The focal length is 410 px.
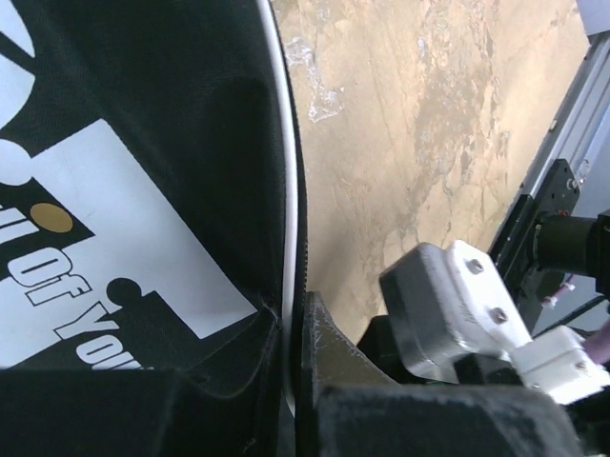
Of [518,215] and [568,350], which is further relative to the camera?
[518,215]

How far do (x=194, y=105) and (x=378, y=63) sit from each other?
0.171 metres

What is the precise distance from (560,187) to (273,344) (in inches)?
19.26

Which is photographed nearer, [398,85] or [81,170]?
[81,170]

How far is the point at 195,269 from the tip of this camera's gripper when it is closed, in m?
0.097

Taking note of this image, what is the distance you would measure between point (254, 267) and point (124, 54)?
0.117 meters

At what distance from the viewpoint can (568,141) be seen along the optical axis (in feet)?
1.576

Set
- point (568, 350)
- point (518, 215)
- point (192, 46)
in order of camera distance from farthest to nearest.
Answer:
point (518, 215) > point (192, 46) > point (568, 350)

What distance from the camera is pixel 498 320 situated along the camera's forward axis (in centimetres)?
12.9

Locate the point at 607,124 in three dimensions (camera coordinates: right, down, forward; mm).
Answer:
(410, -141, 532)

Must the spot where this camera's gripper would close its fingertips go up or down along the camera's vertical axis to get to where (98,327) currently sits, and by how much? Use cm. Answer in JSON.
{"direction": "down", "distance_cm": 2.6}

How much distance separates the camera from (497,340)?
0.121 m

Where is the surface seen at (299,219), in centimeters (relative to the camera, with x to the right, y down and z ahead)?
(-0.1, -0.3, 11.6)

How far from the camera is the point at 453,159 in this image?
14.50 inches

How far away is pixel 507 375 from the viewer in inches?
4.50

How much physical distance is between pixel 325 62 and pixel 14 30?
172 mm

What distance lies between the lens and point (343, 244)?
12.11 inches

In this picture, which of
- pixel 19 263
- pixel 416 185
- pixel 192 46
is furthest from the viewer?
pixel 416 185

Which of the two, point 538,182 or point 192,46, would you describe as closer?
point 192,46

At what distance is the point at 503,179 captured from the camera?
1.378ft

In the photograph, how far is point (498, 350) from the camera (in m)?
0.120

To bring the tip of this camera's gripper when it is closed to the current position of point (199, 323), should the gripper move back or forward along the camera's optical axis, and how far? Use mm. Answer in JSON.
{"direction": "forward", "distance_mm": 80}

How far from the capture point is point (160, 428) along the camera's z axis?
0.104ft

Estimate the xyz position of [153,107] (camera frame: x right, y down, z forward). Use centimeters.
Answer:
(-7.1, -5.7, 19.5)

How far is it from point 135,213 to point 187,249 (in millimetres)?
32

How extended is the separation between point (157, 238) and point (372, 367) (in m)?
0.167

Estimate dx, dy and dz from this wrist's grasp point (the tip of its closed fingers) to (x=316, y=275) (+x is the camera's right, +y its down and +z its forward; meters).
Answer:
(0.010, 0.008, 0.149)
